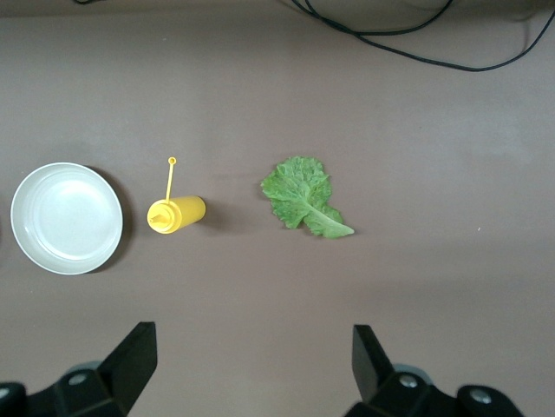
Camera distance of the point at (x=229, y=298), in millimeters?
Close to 613 millimeters.
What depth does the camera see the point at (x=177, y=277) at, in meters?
Maybe 0.612 meters.
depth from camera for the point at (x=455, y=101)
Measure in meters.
About 0.573 meters.
